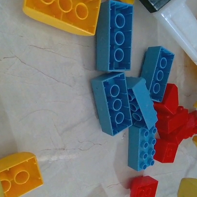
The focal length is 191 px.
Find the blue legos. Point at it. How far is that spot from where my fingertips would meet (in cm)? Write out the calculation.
Where the fingertips would meet: pixel (90, 188), depth: about 9.3 cm
Blue legos: pixel (113, 103), depth: about 20.2 cm
Ahead = object depth - fingertip depth = 20.2 - 9.3 = 10.9 cm
Right of the fingertips: about 2.5 cm
Down from the fingertips: about -4.9 cm
Straight-line distance = sqrt(ahead^2 + right^2 + down^2) = sqrt(10.9^2 + 2.5^2 + (-4.9)^2) = 12.2 cm
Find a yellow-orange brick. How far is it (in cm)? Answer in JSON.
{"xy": [14, 176], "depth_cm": 15.8}
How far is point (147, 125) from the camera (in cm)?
22.8
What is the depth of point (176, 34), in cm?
22.2
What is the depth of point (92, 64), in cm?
20.3
